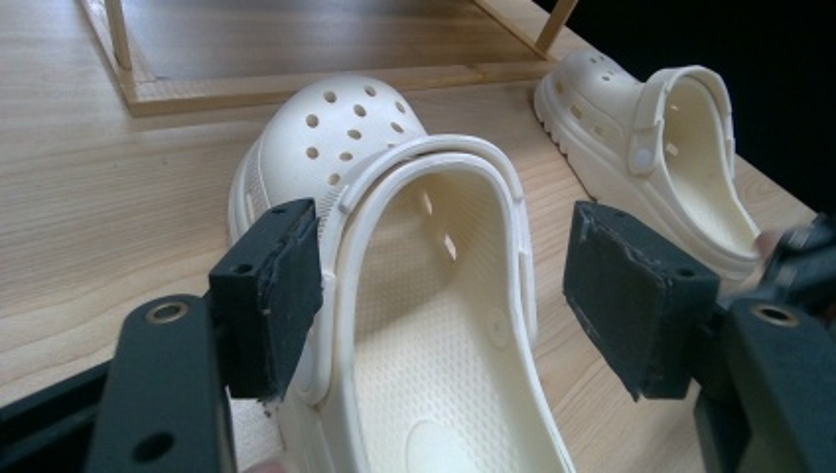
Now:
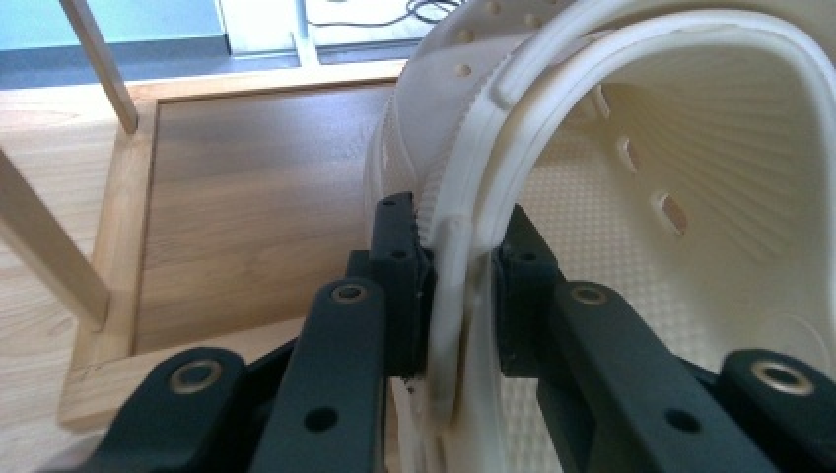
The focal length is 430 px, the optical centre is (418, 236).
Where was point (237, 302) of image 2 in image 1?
[213, 70]
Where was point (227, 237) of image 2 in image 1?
[190, 39]
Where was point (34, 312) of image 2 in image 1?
[60, 63]
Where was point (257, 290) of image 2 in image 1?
[223, 66]
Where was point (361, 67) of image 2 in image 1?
out of view
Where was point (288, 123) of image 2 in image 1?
out of view
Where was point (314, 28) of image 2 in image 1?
out of view
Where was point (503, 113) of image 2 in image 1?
moved
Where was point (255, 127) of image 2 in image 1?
out of view
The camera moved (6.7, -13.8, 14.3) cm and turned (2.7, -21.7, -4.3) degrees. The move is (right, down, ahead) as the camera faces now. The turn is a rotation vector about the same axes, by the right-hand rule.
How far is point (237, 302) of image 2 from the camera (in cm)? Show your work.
In image 1: (213, 70)
Lens distortion: small
Corrected for the turn = (213, 70) rotated by (-2.7, 21.7, 4.3) degrees = (402, 99)
Disparity in y = 99 - 302 = -203 px
Pixels from centre = 99 - 236 = -137 px
Depth = (focal length * move down - pixels from centre * move ahead) / disparity = (430 * (-13.8) - (-137) * 14.3) / (-203) = (-5934 - (-1959.1)) / (-203) = -3974.9 / (-203) = 19.6 cm
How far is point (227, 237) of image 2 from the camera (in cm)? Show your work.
In image 1: (190, 39)
Lens distortion: small
Corrected for the turn = (190, 39) rotated by (-2.7, 21.7, 4.3) degrees = (385, 74)
Disparity in y = 74 - 237 = -163 px
Pixels from centre = 74 - 236 = -162 px
Depth = (focal length * move down - pixels from centre * move ahead) / disparity = (430 * (-13.8) - (-162) * 14.3) / (-163) = (-5934 - (-2316.6)) / (-163) = -3617.4 / (-163) = 22.2 cm
